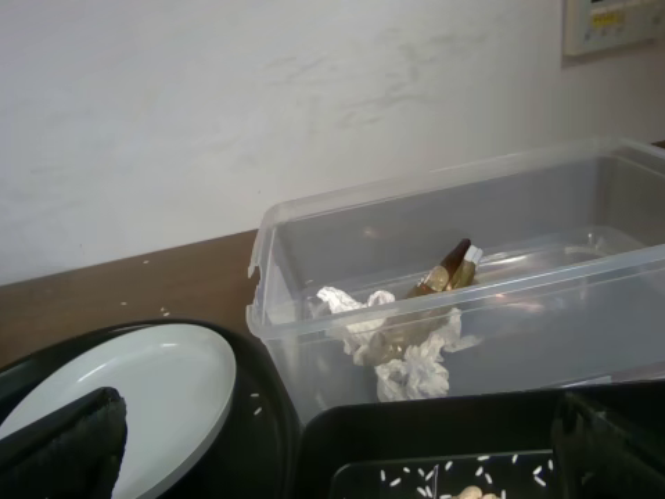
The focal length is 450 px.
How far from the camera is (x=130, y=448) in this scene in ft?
1.052

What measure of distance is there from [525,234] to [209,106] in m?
0.396

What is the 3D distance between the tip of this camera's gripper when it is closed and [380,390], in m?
0.185

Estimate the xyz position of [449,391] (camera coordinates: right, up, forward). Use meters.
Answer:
(0.072, -0.087, 0.274)

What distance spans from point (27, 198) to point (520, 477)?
64.3cm

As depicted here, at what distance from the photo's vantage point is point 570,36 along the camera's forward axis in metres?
0.549

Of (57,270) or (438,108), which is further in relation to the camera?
(57,270)

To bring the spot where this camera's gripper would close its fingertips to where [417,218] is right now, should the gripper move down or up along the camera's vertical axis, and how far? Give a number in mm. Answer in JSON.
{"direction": "up", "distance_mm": 63}

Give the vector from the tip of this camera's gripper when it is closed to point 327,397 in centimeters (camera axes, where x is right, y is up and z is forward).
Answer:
(-0.4, -5.8, 18.7)

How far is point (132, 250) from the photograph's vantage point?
63.9 centimetres

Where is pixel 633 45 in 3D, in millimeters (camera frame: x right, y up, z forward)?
(385, 261, 564)

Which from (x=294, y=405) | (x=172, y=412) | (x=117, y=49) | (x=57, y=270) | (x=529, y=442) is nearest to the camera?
(x=529, y=442)

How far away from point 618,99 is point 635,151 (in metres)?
0.306

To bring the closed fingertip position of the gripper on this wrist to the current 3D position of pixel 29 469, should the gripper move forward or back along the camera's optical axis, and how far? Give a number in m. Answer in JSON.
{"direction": "back", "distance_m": 0.028}

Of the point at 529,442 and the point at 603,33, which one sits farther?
the point at 603,33

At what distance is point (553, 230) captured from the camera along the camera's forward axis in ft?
1.444

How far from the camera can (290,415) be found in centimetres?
29.5

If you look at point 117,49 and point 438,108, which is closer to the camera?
point 117,49

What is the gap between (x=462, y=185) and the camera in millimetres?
405

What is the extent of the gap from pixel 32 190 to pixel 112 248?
12.2 centimetres

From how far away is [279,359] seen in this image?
0.260 m

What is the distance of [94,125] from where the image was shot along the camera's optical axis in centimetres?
55.5

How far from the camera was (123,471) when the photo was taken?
30.4 cm

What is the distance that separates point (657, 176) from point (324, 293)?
0.265 m

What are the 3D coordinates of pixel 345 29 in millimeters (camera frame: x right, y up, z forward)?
(16, 259, 528)

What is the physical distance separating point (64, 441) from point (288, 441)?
0.221 metres

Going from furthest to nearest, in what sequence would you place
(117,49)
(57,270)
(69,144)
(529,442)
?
(57,270), (69,144), (117,49), (529,442)
